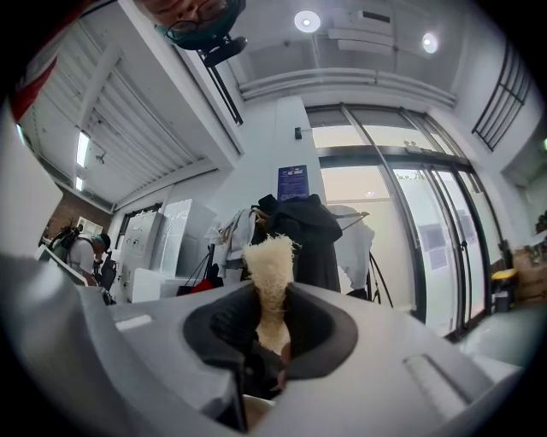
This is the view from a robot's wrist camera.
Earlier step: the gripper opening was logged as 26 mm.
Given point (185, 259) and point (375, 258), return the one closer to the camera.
Point (185, 259) is closer to the camera.

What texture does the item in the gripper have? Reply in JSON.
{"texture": "rough and fibrous"}

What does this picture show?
A wide fisheye view from a gripper holding a rough, cream-coloured piece of material in a bright room with coats on a rack and tall glass doors.

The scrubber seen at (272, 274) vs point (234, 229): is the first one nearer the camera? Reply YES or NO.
YES

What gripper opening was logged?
26 mm

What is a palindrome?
A palindrome is a word or phrase that reads the same forwards and backwards.

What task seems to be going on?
Gripping a fibrous, scrubber-like item

